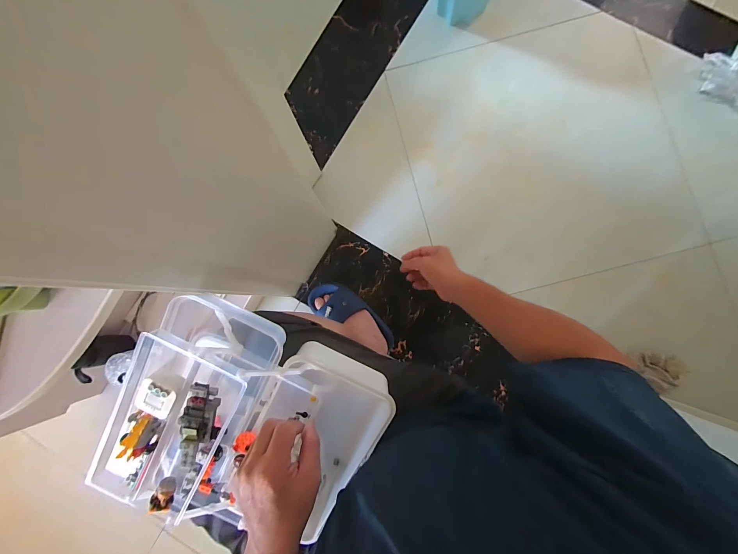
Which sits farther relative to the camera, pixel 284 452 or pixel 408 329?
pixel 408 329

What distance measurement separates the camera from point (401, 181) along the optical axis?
973 mm

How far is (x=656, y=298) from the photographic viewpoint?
96.8 cm

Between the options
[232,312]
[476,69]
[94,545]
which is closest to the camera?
[232,312]

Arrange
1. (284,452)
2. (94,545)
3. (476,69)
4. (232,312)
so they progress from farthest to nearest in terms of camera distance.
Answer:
(94,545) > (476,69) > (232,312) > (284,452)

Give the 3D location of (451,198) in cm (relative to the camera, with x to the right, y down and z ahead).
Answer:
(25.0, -23.9, 95.0)

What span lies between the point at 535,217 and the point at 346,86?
2.313ft

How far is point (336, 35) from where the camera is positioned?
3.244ft

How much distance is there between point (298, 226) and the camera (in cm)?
85.6

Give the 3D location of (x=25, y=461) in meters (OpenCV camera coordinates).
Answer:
(-1.263, 0.681, 1.152)

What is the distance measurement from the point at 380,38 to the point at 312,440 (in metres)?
1.12

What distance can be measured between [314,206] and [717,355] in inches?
49.24

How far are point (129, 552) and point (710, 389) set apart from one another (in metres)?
1.95

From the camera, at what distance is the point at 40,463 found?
3.803 feet

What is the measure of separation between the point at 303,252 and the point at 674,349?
115.7 cm

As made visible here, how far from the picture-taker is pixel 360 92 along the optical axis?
990mm

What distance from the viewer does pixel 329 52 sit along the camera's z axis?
3.247 feet

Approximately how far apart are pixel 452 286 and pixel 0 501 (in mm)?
1783

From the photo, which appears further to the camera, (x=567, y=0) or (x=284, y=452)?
(x=567, y=0)

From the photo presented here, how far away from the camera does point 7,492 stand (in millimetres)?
1136

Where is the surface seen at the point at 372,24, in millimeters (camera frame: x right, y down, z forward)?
(12, -788, 977)

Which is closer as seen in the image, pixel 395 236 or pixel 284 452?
pixel 284 452

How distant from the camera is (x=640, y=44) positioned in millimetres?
941
